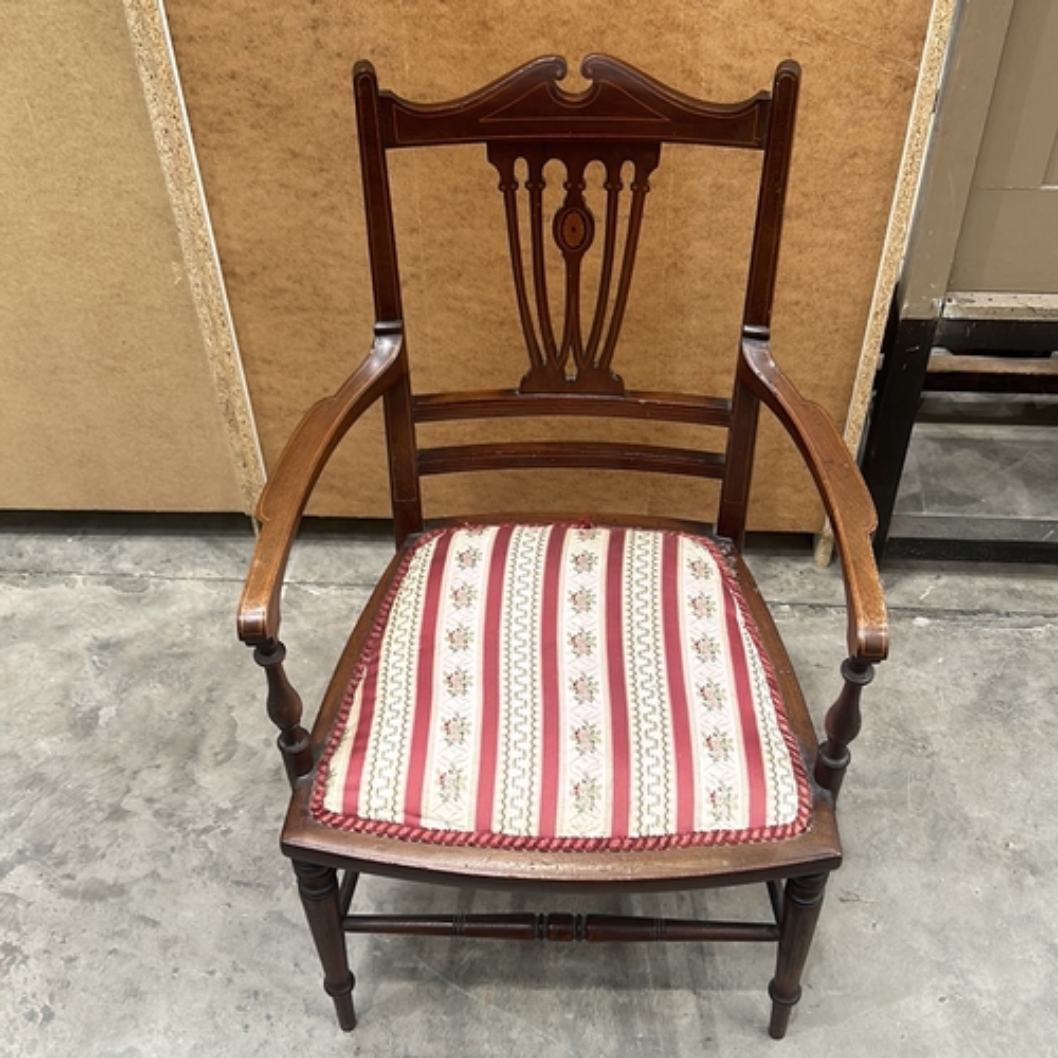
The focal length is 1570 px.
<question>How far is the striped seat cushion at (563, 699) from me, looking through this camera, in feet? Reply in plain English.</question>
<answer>It's roughly 4.7 ft from the lens.</answer>
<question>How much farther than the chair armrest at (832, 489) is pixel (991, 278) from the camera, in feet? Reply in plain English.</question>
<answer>Pixel (991, 278) is 1.8 ft farther back.</answer>
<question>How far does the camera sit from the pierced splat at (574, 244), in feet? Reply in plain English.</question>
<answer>The depth is 5.0 ft.</answer>
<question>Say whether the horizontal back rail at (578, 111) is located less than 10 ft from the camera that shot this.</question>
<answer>yes</answer>
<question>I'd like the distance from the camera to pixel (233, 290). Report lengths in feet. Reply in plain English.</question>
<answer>I'd estimate 6.3 ft.</answer>
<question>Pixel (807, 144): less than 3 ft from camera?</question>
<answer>no</answer>
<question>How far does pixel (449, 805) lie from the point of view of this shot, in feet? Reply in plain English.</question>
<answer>Depth: 4.5 ft.</answer>
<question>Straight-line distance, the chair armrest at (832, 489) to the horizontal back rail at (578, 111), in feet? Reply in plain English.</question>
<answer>Just about 1.4 ft.</answer>
